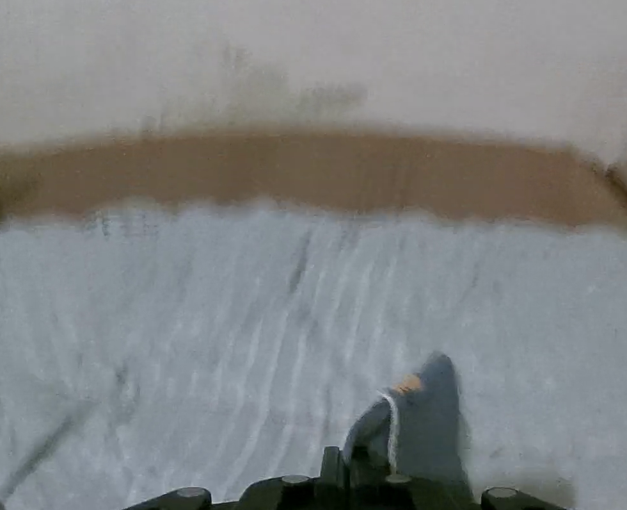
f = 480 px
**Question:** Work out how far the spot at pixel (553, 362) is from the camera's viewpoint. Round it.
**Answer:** The depth of the spot at pixel (553, 362) is 0.31 metres.

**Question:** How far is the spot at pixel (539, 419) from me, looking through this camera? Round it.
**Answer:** Along the camera's viewing axis, the spot at pixel (539, 419) is 0.26 metres out.

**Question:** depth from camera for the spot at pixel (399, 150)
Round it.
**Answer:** The spot at pixel (399, 150) sits 1.05 metres from the camera.

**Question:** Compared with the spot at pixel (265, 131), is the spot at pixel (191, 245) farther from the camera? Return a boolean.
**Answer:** false

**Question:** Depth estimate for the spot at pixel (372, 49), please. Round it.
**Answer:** The spot at pixel (372, 49) lies at roughly 1.19 metres from the camera.

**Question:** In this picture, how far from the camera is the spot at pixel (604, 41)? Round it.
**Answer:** The distance from the camera to the spot at pixel (604, 41) comes out to 1.00 metres.

